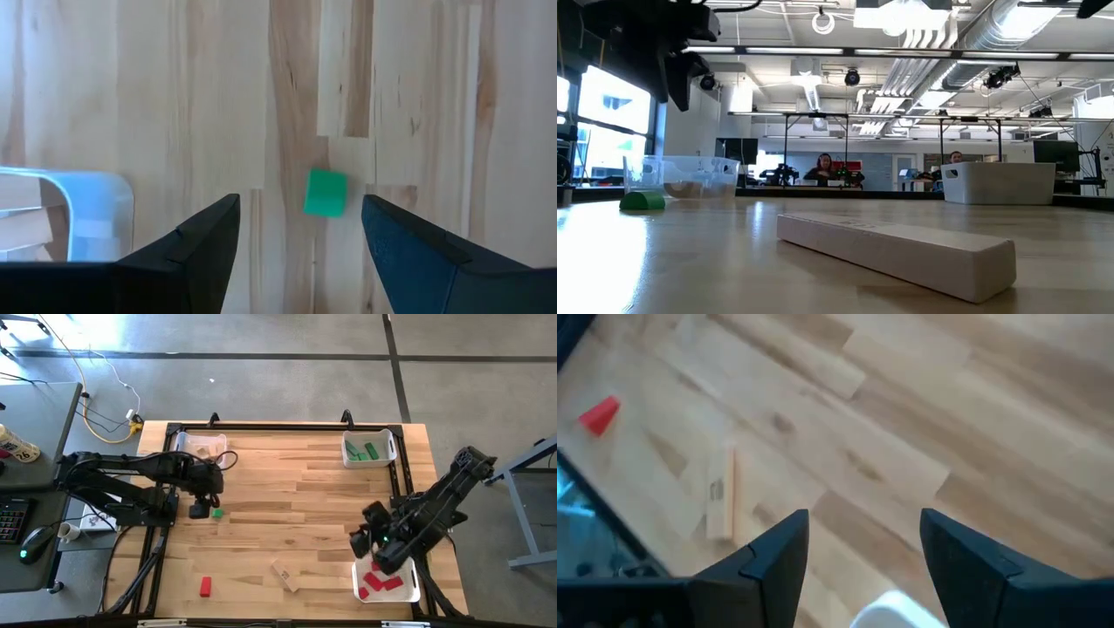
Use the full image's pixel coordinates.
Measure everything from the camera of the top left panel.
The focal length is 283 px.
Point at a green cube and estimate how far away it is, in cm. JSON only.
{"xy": [324, 192], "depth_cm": 23.0}
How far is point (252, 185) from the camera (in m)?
0.249
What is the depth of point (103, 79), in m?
0.252
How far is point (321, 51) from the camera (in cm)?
24.1
